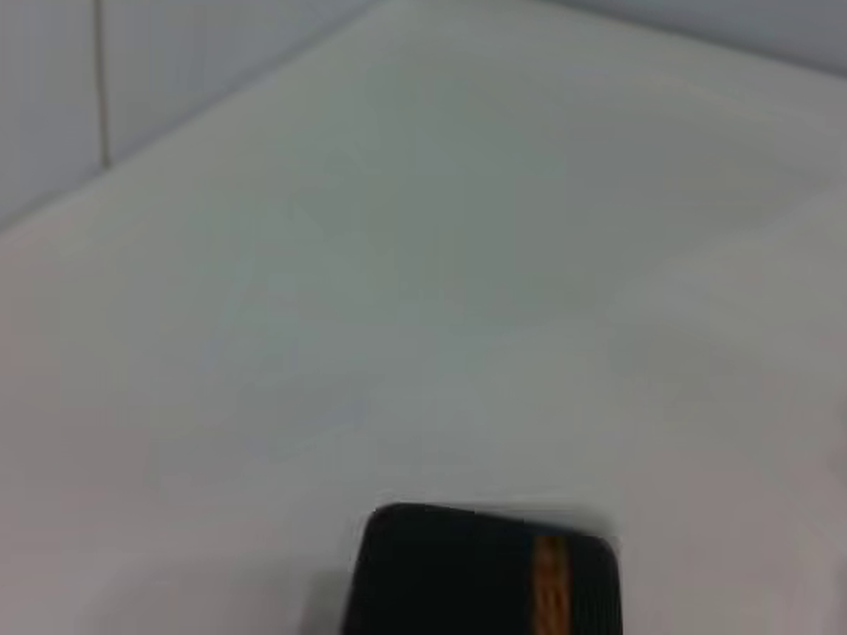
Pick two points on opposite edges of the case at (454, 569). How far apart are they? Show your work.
Actual span ≈ 6.9 cm
Opposite edges: (354, 569), (619, 569)
Apparent span = 619 - 354 = 265 px
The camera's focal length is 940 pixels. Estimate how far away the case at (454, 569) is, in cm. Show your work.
Depth = focal length · actual span / apparent span = 940 · 6.9 / 265 = 24.5 cm
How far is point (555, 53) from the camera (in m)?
0.559
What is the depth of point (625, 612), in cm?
24.5
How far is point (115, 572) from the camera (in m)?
0.237
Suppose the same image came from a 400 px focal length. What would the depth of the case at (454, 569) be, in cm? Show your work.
Depth = focal length · actual span / apparent span = 400 · 6.9 / 265 = 10.4 cm
